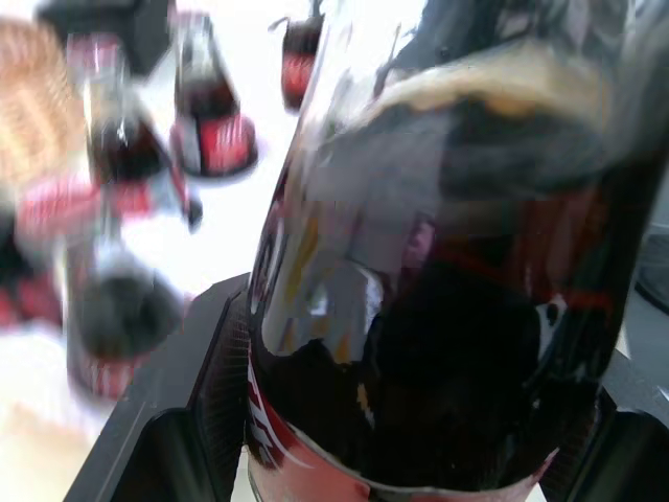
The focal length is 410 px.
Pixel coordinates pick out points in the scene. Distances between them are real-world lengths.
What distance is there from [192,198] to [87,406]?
0.15 metres

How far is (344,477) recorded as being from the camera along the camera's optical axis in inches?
2.28

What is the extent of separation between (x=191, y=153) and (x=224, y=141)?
0.095 ft

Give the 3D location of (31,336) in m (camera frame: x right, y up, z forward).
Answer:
(-0.150, -0.042, 0.203)

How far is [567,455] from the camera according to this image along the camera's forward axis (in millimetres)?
65

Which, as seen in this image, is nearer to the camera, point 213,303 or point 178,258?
point 213,303

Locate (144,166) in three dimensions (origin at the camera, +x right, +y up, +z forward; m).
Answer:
(-0.116, 0.053, 0.253)

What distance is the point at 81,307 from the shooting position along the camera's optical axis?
0.15 meters

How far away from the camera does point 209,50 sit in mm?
280

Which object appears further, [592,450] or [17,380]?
[17,380]

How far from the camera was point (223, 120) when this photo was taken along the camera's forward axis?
306mm

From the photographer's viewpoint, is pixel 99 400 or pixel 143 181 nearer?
pixel 99 400

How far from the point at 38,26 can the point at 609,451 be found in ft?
2.02

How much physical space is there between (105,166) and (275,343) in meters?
0.24

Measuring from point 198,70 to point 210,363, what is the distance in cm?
27.8

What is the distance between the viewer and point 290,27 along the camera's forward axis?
41.1 cm

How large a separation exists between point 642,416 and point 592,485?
0.047 ft

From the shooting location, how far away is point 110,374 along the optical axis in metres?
0.17

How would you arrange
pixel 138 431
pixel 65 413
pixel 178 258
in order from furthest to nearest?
pixel 178 258, pixel 65 413, pixel 138 431

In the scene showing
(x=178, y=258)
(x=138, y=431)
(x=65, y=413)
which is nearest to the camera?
(x=138, y=431)

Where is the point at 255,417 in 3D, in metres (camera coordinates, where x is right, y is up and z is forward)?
(-0.013, -0.027, 0.067)

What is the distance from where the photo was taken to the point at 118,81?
0.22m

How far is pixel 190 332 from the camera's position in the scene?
0.07 metres
